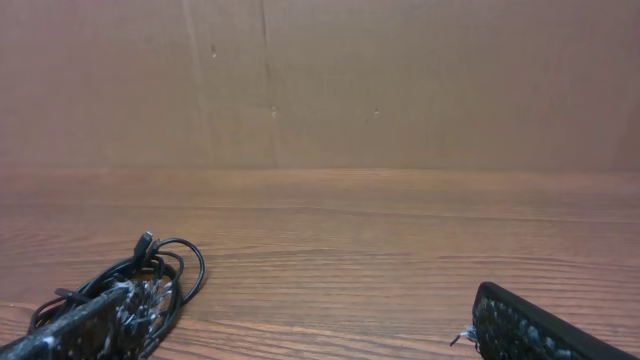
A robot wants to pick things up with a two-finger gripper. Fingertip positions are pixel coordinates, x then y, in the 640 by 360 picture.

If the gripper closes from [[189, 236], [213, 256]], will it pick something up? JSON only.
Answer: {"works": false, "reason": "misses"}

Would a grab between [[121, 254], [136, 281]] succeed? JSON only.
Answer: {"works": true}

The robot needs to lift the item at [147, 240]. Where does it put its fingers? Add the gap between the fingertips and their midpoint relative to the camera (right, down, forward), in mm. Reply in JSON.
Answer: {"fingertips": [[124, 252], [141, 281]], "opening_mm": 63, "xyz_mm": [-197, 94, 344]}

